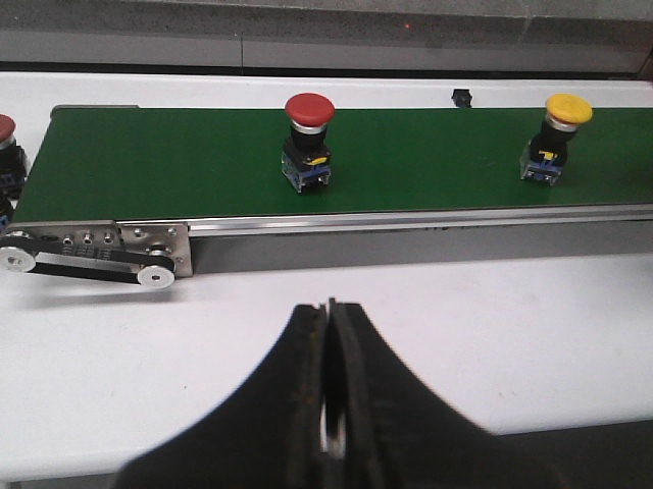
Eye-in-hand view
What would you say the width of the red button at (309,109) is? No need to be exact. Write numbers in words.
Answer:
Thirty-seven millimetres
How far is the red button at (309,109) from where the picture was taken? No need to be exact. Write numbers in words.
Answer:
Three hundred eighty-five millimetres
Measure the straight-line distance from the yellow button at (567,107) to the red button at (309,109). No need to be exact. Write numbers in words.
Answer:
Two hundred fifteen millimetres
